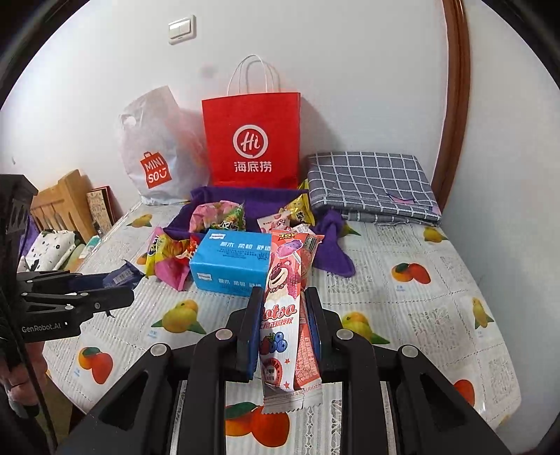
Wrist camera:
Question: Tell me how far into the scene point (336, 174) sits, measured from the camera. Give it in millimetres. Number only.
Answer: 527

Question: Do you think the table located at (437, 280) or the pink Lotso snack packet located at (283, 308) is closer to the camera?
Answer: pink Lotso snack packet

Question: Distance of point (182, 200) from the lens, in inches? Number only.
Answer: 21.8

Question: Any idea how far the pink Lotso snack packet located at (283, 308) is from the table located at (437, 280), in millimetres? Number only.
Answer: 358

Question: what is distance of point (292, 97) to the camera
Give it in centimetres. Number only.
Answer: 39.7

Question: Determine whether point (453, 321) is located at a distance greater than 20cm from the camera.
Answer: Yes.

